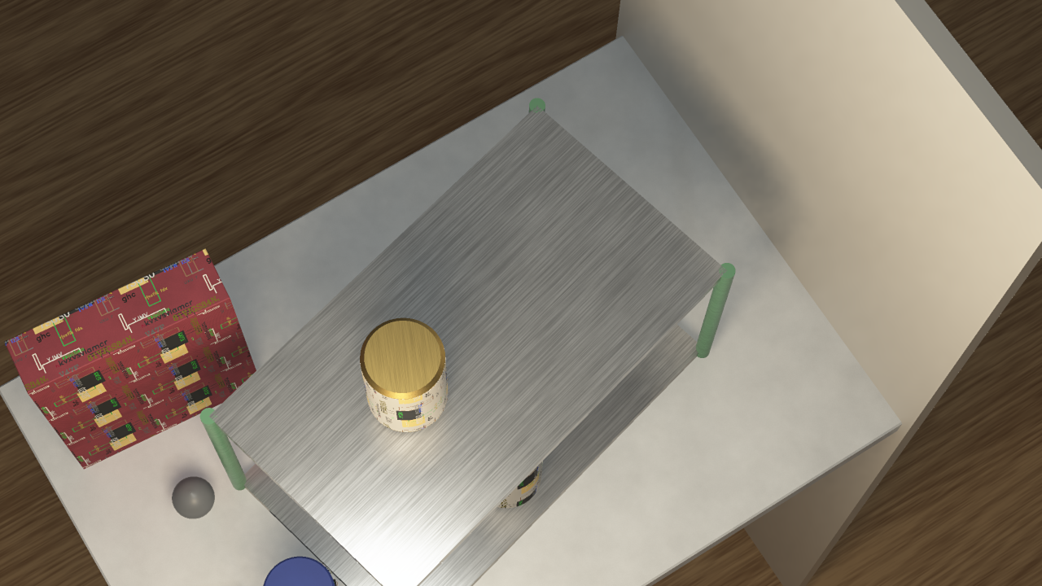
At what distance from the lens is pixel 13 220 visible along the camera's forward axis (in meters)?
3.050

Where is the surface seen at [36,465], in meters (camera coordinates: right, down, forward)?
(-0.712, 0.253, 2.918)

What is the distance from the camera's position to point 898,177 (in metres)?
1.739

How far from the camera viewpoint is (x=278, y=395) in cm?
181.3

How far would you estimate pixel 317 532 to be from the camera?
2000mm

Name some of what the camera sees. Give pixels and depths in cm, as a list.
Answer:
- can [404, 374]: 170.6 cm
- ball [193, 497]: 198.0 cm

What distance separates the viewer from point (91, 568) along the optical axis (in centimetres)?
286.6

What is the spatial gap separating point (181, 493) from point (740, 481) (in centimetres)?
56.7

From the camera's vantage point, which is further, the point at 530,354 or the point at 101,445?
the point at 101,445

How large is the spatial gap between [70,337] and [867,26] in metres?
0.760

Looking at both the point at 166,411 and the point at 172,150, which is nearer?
the point at 166,411

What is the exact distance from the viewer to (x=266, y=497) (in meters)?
2.012

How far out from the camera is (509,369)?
182.5cm

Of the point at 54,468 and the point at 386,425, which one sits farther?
the point at 54,468

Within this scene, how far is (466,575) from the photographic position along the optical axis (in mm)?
1987

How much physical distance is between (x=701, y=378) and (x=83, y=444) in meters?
0.634

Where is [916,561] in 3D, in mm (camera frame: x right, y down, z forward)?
(574, 391, 2885)

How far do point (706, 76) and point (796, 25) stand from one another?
0.282 m
